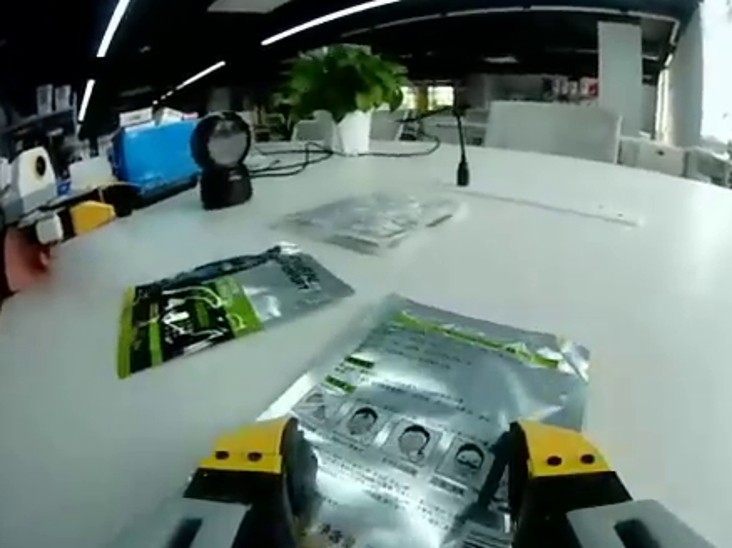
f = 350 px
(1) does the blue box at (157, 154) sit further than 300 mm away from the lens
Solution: yes
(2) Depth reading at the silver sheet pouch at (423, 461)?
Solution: 112 mm
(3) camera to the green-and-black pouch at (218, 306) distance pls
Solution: 222 mm
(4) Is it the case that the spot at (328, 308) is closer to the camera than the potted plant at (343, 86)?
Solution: yes
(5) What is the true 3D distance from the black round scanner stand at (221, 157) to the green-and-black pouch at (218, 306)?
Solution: 311 mm
